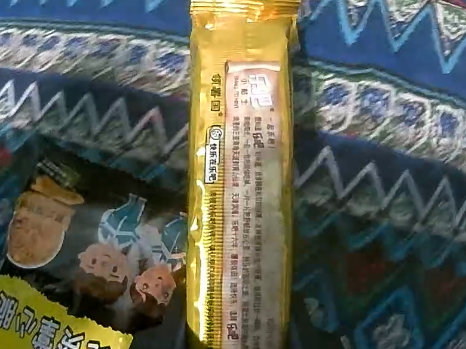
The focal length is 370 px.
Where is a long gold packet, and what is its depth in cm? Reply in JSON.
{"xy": [243, 33], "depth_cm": 12.0}
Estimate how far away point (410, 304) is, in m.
0.130
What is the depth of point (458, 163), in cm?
13.4
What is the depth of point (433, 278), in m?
0.130
